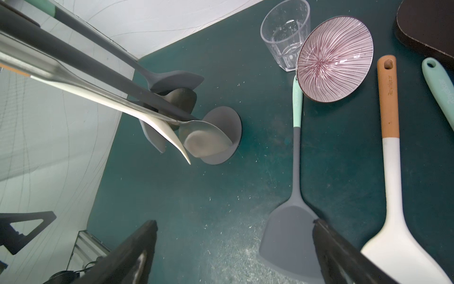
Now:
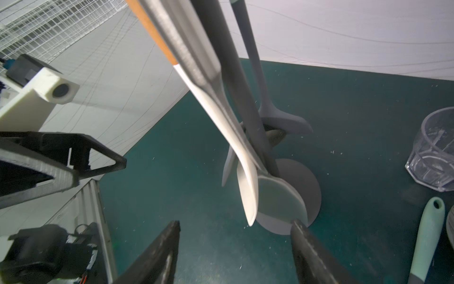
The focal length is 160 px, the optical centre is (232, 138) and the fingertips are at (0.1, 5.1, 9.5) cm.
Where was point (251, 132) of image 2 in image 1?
[138, 97]
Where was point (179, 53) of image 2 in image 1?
[20, 66]
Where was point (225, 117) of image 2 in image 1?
[93, 92]
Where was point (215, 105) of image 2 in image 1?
[76, 86]
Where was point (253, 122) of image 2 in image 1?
[131, 89]
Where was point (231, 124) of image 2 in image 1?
[104, 96]
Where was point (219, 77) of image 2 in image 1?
[60, 68]
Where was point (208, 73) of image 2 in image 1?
[47, 68]
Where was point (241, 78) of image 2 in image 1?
[92, 63]
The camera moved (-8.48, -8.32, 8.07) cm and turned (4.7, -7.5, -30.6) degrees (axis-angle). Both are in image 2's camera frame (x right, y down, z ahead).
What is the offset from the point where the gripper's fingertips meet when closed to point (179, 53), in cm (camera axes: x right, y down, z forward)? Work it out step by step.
In image 1: (20, 66)
Lens distortion: small, but non-square pixels can throw off triangulation
Depth: about 8.2 cm
Right of the camera: about -2.7 cm
Down from the camera: about -4.1 cm
Offset = (right, down, depth) - fingertips = (-2.7, -4.1, 8.2) - (0.1, 5.1, 9.5) = (-2.8, -9.2, -1.3) cm
Between the fingers? no
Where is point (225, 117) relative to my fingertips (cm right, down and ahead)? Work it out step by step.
In image 1: (93, 92)
Lens distortion: small
With the camera's turn undone = (93, 92) rotated by (-4.7, 7.5, 30.6) degrees = (162, 57)
Disparity in x = 162 - 225 = -63 px
Pixels from centre = 162 - 232 = -70 px
Depth = (focal length * move right - pixels from centre * move ahead) / disparity = (160 * (-8.48) - (-70) * 8.07) / (-63) = (-1356.8 - (-564.9)) / (-63) = -791.9 / (-63) = 12.6 cm
Right of the camera: about -0.5 cm
Down from the camera: about -1.5 cm
Offset = (right, down, depth) - fingertips = (-0.5, -1.5, 12.6) - (0.1, 5.1, 9.5) = (-0.6, -6.6, 3.1) cm
Between the fingers? no
